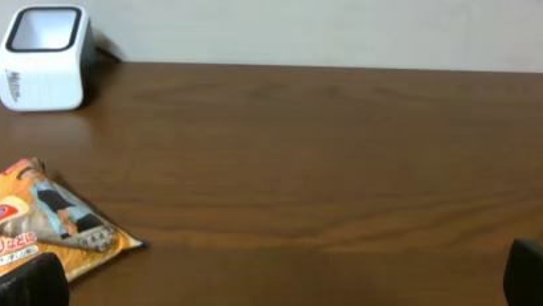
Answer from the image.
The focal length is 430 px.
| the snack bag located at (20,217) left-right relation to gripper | left |
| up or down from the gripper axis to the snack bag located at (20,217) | down |
